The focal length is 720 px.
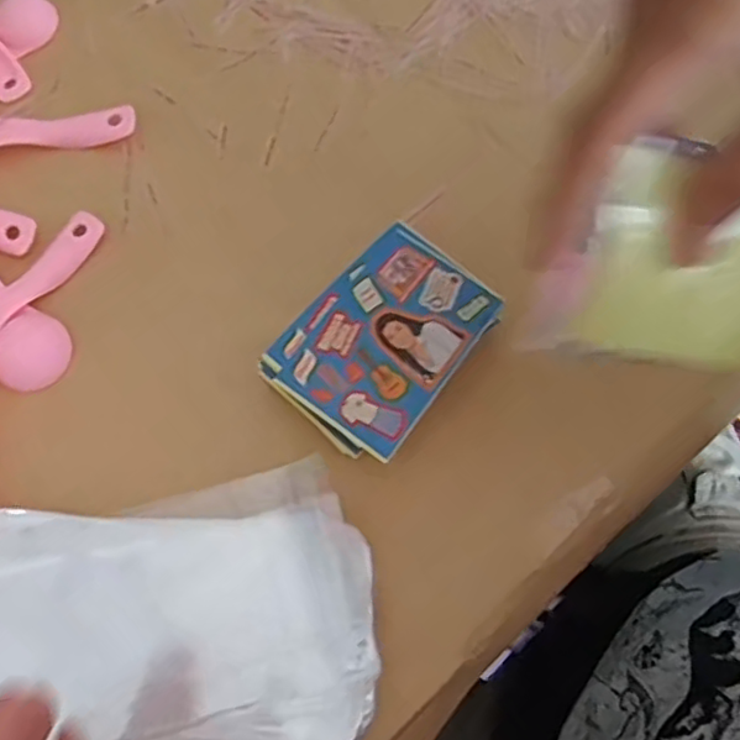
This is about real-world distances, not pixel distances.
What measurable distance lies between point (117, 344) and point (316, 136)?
0.15 meters

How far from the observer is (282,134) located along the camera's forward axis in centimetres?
37.9

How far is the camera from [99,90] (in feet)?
1.28

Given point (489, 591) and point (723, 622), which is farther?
point (723, 622)

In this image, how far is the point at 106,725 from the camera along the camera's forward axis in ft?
0.94

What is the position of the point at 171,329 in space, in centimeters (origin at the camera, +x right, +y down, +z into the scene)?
(-9.6, -2.0, 35.2)

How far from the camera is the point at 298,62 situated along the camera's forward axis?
0.39m

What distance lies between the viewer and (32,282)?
34.9 centimetres

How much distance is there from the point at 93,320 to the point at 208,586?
0.14m

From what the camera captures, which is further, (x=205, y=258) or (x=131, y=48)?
(x=131, y=48)

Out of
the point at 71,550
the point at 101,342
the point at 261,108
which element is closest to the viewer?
the point at 71,550

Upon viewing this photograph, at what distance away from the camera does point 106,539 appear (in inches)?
12.05

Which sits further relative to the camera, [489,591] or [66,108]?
[66,108]

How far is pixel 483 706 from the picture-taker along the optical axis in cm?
58.2

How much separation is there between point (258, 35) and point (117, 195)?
0.393ft

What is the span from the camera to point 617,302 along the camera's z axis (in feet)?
0.73

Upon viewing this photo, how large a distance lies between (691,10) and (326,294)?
18.8cm

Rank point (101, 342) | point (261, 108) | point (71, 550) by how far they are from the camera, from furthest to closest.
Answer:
1. point (261, 108)
2. point (101, 342)
3. point (71, 550)

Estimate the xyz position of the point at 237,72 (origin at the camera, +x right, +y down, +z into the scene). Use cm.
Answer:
(-7.2, -16.2, 39.0)

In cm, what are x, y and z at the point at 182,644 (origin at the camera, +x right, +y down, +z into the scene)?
(-7.5, 10.9, 29.5)

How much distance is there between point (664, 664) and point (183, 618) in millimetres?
256

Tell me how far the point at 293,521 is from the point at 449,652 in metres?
0.09

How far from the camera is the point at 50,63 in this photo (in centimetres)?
39.7
